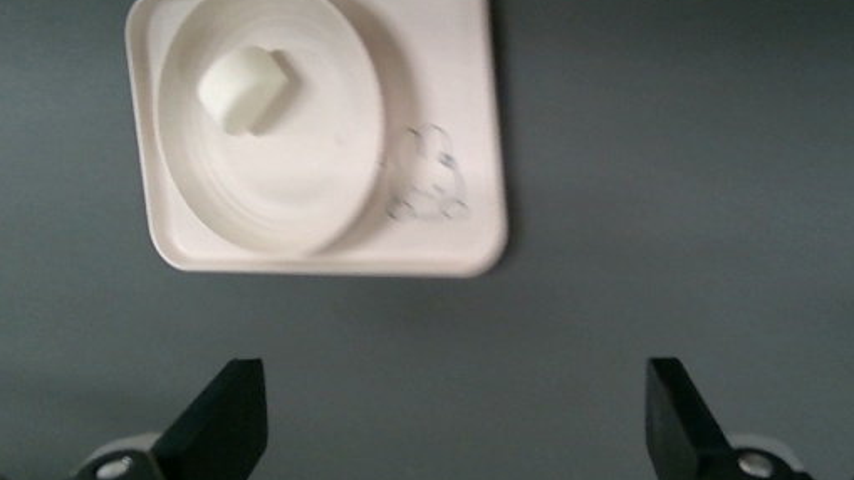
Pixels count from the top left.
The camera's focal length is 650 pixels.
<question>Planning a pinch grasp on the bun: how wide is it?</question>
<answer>0.062 metres</answer>
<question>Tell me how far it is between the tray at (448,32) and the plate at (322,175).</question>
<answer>0.142 metres</answer>
